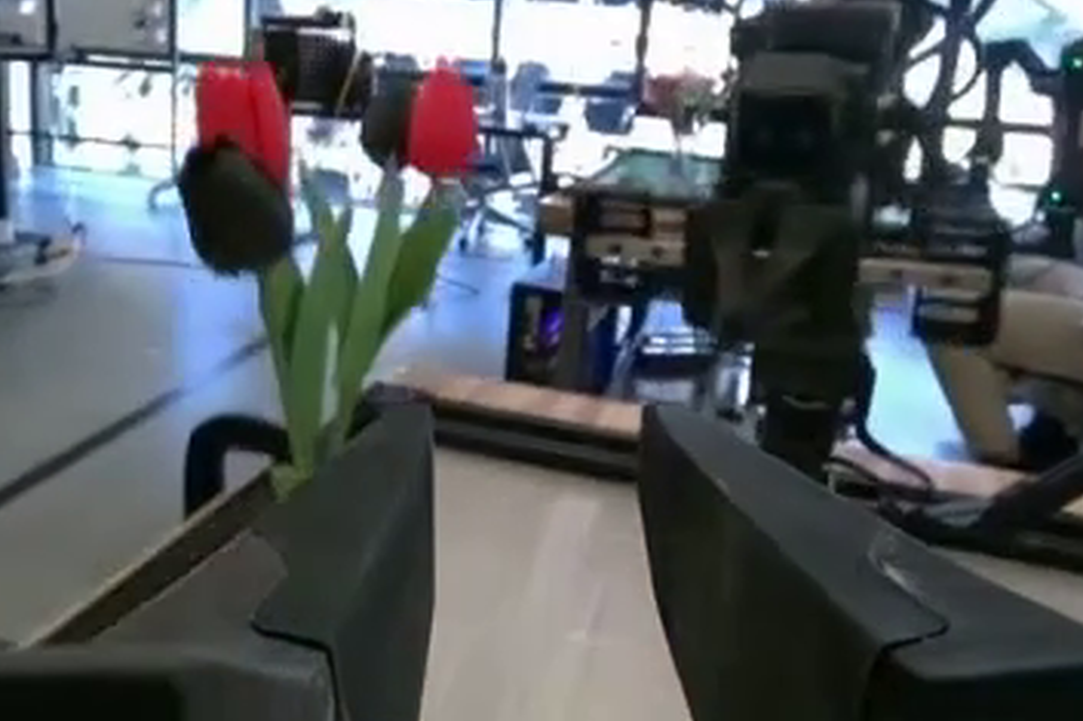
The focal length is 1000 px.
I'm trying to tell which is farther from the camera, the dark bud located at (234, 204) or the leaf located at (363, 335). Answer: leaf
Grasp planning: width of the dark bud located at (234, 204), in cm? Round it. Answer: 3
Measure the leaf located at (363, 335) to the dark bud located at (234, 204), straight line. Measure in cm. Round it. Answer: 14
